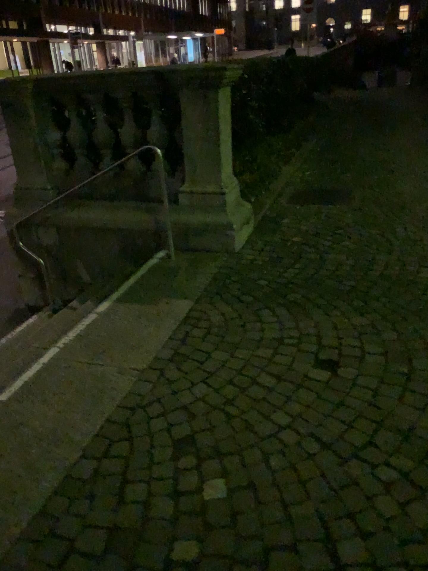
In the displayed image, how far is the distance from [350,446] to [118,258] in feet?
9.61

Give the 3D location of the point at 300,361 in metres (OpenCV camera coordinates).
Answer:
(0.46, 0.43, 2.48)

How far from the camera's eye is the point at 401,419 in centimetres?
201

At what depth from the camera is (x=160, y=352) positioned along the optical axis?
8.66 feet

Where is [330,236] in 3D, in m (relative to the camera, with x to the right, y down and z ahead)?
(1.03, -0.38, 4.14)

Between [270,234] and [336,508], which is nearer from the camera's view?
[336,508]

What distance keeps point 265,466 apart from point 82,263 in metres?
3.11

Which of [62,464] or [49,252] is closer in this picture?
[62,464]

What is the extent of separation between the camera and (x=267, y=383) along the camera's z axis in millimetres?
2330

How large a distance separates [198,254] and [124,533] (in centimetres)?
257

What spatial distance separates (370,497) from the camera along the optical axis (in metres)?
1.67

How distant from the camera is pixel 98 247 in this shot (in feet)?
14.3

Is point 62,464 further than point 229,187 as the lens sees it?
No

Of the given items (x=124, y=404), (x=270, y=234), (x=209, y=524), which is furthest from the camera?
(x=270, y=234)

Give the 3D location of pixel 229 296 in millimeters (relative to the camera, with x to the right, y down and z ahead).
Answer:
(113, 119, 3227)

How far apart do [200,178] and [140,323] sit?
1.52 metres

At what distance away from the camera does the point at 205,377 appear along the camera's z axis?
2.41 metres

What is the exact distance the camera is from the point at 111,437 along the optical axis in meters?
2.05

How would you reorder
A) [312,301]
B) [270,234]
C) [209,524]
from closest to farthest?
[209,524]
[312,301]
[270,234]

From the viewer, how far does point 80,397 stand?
232 centimetres

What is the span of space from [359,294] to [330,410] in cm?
119

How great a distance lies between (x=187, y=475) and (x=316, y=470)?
500mm

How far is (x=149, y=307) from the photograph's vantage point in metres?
3.14
